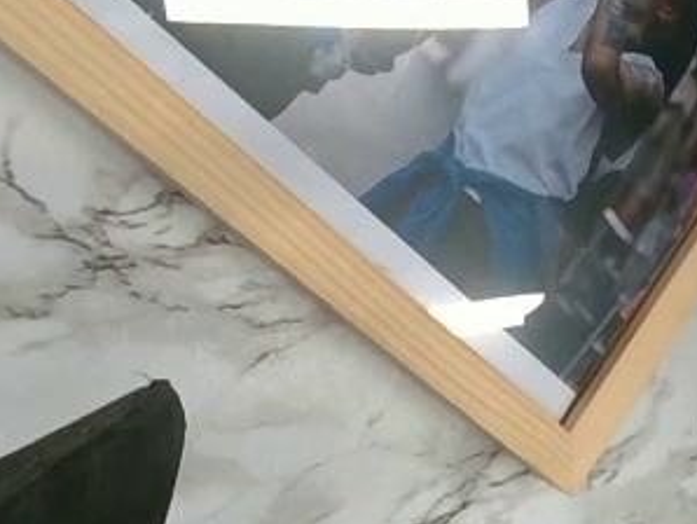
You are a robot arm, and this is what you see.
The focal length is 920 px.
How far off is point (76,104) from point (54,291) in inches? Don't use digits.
Two inches
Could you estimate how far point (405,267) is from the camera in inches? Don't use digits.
Thirteen inches
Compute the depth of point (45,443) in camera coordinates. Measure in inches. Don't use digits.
Five inches
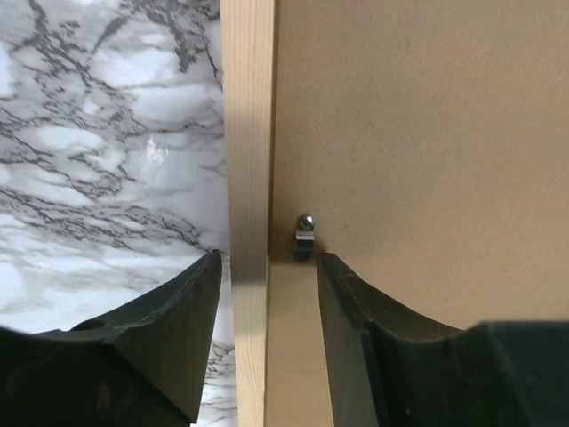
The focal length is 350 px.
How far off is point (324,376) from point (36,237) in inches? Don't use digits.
Six inches
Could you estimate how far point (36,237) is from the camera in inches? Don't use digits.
Five inches
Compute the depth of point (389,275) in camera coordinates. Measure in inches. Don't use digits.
Six inches
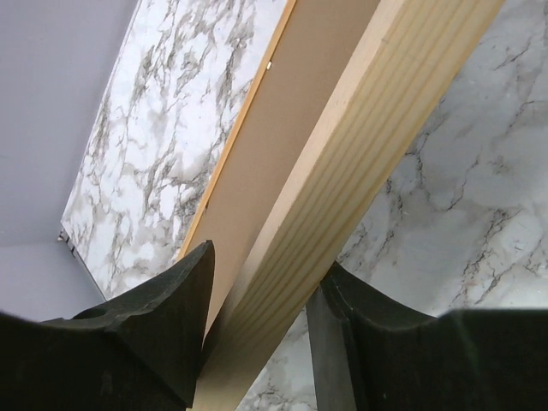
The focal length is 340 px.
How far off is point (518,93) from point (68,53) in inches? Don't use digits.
Twenty-four inches
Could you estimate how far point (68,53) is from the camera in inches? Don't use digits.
Twenty-one inches
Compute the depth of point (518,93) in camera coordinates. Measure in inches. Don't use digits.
Eleven inches
